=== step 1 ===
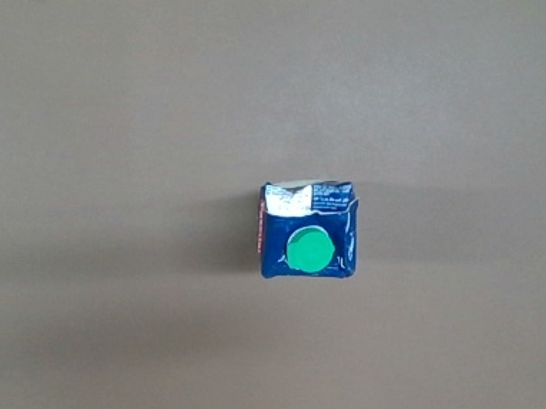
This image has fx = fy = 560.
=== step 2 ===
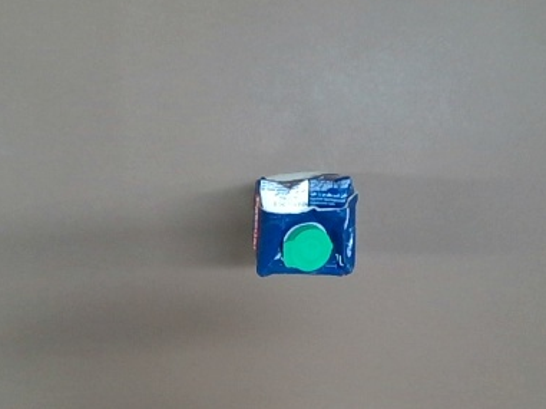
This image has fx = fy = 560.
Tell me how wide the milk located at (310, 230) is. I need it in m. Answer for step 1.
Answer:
0.070 metres
